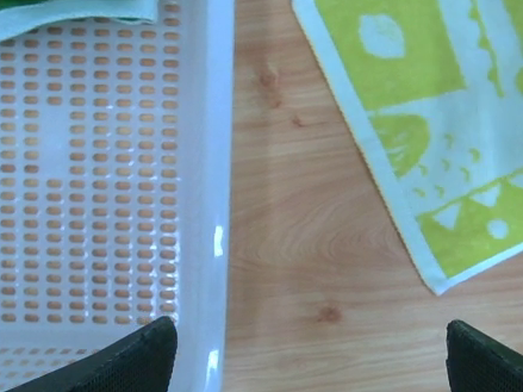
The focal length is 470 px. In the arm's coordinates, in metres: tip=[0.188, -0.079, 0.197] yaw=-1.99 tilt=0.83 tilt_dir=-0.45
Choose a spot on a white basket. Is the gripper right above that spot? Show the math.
White basket: at (80, 150)
Where the gripper would land: (303, 285)
Offset right in the image ≈ -0.156 m
Offset up in the image ≈ 0.094 m
Image right, in the arm's axes = (cos(yaw), sin(yaw)) = (cos(-1.99), sin(-1.99)) = (-0.407, -0.913)
Image up, in the arm's axes = (-sin(yaw), cos(yaw)) = (0.913, -0.407)
Move = offset right × image right + offset up × image up = -0.156 × (-0.407, -0.913) + 0.094 × (0.913, -0.407) = (0.149, 0.104) m
Target = tip + move = (0.188, -0.079) + (0.149, 0.104) = (0.337, 0.025) m
Distance to move = √(0.149² + 0.104²) = 0.182 m
Lined up (within 0.02 m)? 0.182 ≥ 0.02, so no
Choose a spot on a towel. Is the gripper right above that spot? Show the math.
Towel: at (2, 7)
Where the gripper would land: (303, 285)
Offset right in the image ≈ -0.192 m
Offset up in the image ≈ 0.178 m
Image right, in the arm's axes = (cos(yaw), sin(yaw)) = (cos(-1.99), sin(-1.99)) = (-0.407, -0.913)
Image up, in the arm's axes = (-sin(yaw), cos(yaw)) = (0.913, -0.407)
Move = offset right × image right + offset up × image up = -0.192 × (-0.407, -0.913) + 0.178 × (0.913, -0.407) = (0.241, 0.103) m
Target = tip + move = (0.188, -0.079) + (0.241, 0.103) = (0.429, 0.024) m
Distance to move = √(0.241² + 0.103²) = 0.262 m
Lined up (within 0.02 m)? 0.262 ≥ 0.02, so no
